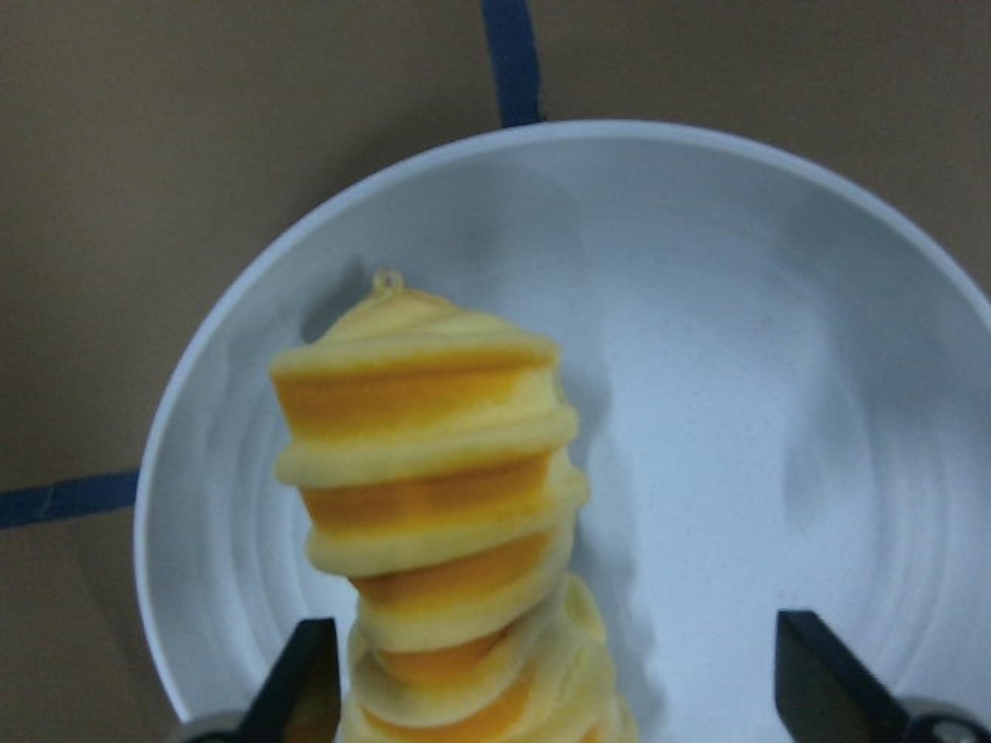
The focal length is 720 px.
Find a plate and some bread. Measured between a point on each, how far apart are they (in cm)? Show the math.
Plate: at (744, 389), depth ≈ 16.9 cm
Bread: at (435, 511), depth ≈ 12.6 cm
Gap across the image ≈ 7.1 cm
Depth gap = 16.9 - 12.6 = 4.3 cm
Straight-line distance = √(gap across the image² + depth gap²) = √(7.1² + 4.3²) = 8.3 cm
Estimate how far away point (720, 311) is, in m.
0.17
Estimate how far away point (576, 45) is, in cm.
15.2
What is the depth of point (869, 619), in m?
0.18
